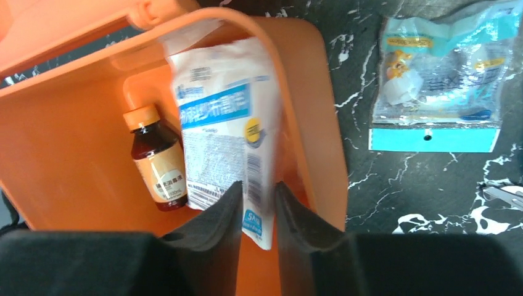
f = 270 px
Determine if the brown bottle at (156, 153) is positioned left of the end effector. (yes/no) Yes
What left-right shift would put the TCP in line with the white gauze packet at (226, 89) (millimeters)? Left by 18 millimeters
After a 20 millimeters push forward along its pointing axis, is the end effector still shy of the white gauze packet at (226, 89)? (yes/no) Yes
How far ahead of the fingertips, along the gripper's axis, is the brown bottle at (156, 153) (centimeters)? About 7.0 centimeters
